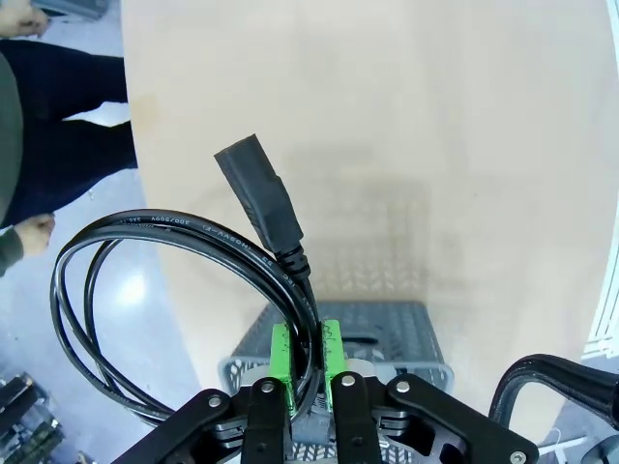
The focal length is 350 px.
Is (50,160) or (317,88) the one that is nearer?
(317,88)

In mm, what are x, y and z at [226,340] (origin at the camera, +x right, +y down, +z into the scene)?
(-124, 126, 465)

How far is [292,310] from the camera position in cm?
13.6

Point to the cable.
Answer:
[89, 311]

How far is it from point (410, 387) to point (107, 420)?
2.698 metres

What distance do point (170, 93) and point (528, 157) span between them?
402 millimetres

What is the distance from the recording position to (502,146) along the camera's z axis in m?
0.319

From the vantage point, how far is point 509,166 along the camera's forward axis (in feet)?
1.068

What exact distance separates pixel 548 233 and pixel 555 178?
65 millimetres

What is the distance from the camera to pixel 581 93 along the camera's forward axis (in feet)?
0.910

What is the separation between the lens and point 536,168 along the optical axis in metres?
0.320

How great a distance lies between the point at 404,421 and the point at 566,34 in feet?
1.351

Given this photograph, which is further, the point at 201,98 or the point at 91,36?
the point at 91,36

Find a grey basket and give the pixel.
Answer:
(410, 334)

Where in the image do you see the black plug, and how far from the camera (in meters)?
(256, 194), 0.118 meters

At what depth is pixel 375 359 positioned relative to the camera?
29.9 cm

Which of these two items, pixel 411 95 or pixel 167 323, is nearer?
pixel 411 95

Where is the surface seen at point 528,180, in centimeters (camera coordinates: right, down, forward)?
(23.2, -7.6, 32.7)

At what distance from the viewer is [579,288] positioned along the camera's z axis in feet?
1.187

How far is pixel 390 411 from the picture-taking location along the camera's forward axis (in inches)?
3.82
